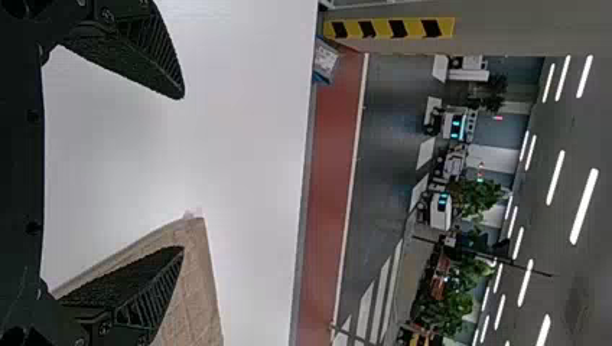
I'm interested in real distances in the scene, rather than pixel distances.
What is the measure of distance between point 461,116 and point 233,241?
663.9cm

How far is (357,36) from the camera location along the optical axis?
1995 mm

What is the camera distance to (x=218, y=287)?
0.37m

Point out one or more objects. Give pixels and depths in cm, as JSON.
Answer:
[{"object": "towel", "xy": [195, 287], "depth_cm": 33.9}]

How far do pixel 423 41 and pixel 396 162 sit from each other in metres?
2.77

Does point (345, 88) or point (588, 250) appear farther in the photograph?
point (588, 250)

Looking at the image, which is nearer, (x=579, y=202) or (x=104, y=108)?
(x=104, y=108)

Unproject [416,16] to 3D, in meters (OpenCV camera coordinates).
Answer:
(0.618, -0.872, 1.740)

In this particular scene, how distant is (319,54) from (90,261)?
1828mm

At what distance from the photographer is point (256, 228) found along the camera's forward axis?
41.7 cm

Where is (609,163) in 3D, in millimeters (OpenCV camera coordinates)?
(4275, -114, 4364)

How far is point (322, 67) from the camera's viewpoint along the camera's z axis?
1925mm

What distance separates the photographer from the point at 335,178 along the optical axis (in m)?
2.85

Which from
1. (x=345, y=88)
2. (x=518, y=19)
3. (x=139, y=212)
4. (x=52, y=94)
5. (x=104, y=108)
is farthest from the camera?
(x=345, y=88)

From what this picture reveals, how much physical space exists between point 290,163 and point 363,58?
2.63m

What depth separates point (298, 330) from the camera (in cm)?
282.6

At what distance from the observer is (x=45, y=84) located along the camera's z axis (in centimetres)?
19.1

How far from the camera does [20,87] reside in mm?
97
